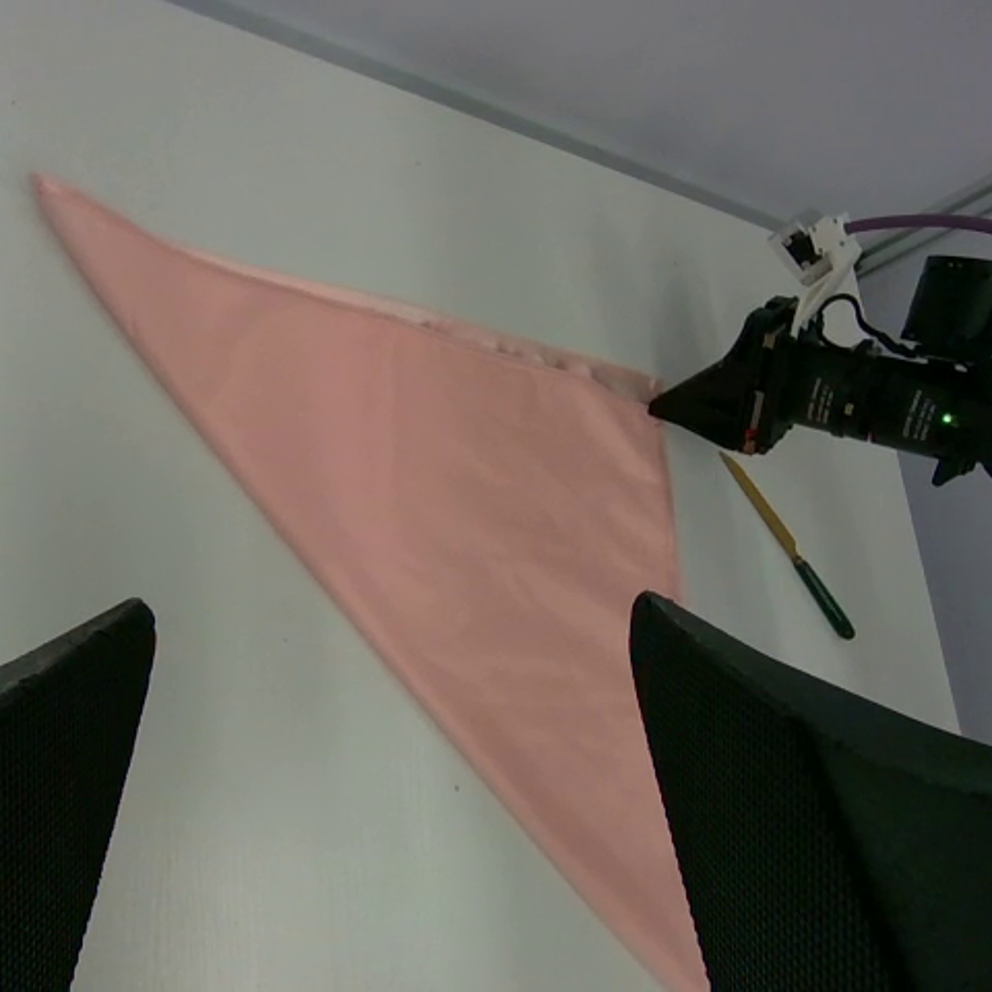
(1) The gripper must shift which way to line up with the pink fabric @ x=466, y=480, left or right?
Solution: right
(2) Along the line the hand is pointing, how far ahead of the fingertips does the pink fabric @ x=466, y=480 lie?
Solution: about 10.7 inches
